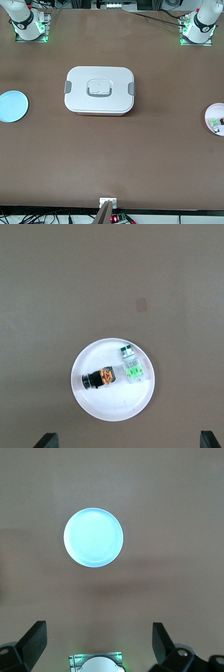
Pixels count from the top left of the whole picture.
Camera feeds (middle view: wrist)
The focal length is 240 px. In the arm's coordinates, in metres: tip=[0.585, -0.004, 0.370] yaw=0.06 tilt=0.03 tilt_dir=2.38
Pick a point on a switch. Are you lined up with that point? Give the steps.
Switch: pixel (101, 377)
Spot straight below the gripper: (145, 364)
Gap right in the picture ≈ -0.095 m
Gap up in the picture ≈ -0.024 m
Picture right, in the arm's axes = (cos(yaw), sin(yaw)) = (cos(0.06), sin(0.06)) = (0.998, 0.060)
Picture up, in the arm's axes = (-sin(yaw), cos(yaw)) = (-0.060, 0.998)
Move = gap right × picture right + gap up × picture up = -0.095 × (0.998, 0.060) + (-0.024) × (-0.060, 0.998) = (-0.093, -0.030) m
New position = tip + move = (0.585, -0.004) + (-0.093, -0.030) = (0.492, -0.034) m
Length of the move = √((-0.093)² + (-0.030)²) = 0.098 m
Lined up (within 0.02 m)? 0.098 ≥ 0.02, so no
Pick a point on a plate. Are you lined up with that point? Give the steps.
Plate: pixel (114, 411)
Spot straight below the gripper: (145, 364)
Gap right in the picture ≈ -0.075 m
Gap up in the picture ≈ -0.107 m
Picture right, in the arm's axes = (cos(yaw), sin(yaw)) = (cos(0.06), sin(0.06)) = (0.998, 0.060)
Picture up, in the arm's axes = (-sin(yaw), cos(yaw)) = (-0.060, 0.998)
Move = gap right × picture right + gap up × picture up = -0.075 × (0.998, 0.060) + (-0.107) × (-0.060, 0.998) = (-0.068, -0.111) m
New position = tip + move = (0.585, -0.004) + (-0.068, -0.111) = (0.517, -0.115) m
Length of the move = √((-0.068)² + (-0.111)²) = 0.130 m
Lined up (within 0.02 m)? 0.130 ≥ 0.02, so no
